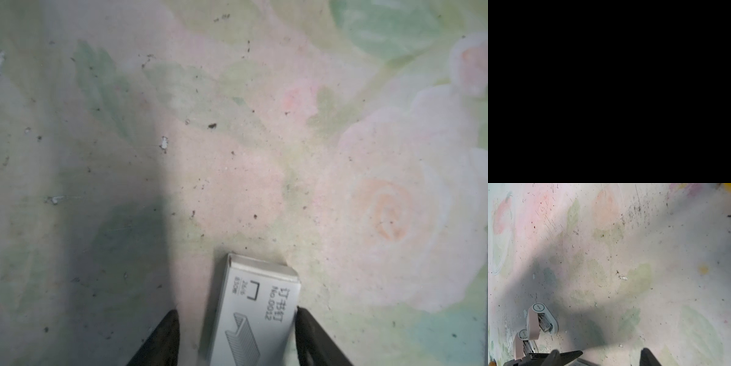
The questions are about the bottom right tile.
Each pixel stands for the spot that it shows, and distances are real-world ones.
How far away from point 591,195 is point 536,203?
6.21 inches

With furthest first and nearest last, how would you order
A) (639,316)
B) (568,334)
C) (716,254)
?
1. (568,334)
2. (639,316)
3. (716,254)

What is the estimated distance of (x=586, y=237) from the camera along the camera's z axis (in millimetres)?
226

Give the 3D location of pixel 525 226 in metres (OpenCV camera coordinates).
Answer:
(-0.188, -0.099, 0.343)

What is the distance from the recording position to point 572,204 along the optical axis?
24.0 cm

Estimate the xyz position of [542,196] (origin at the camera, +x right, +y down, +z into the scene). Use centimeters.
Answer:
(-12.8, -13.7, 29.1)

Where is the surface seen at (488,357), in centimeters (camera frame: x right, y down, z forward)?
(-49.9, 31.5, 64.8)

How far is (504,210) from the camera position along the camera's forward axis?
419 mm

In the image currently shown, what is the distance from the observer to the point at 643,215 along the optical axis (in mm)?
171

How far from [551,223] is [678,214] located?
21.4cm

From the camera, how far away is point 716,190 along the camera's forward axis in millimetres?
131

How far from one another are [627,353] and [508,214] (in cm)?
42.2

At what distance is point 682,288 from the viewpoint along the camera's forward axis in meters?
0.15

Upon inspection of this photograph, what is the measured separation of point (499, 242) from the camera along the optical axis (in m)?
0.46

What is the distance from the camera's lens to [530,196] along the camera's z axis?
1.047 ft

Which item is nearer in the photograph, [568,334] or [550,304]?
[568,334]

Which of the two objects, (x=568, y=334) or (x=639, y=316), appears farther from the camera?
(x=568, y=334)

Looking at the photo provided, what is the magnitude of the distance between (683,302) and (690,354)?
0.04 meters

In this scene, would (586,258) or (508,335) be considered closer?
(586,258)

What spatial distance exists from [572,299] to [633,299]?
113mm

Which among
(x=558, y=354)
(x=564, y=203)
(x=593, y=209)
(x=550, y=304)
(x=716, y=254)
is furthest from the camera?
(x=550, y=304)

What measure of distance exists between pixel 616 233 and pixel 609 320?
4.02 inches

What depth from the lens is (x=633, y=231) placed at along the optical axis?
0.587 feet
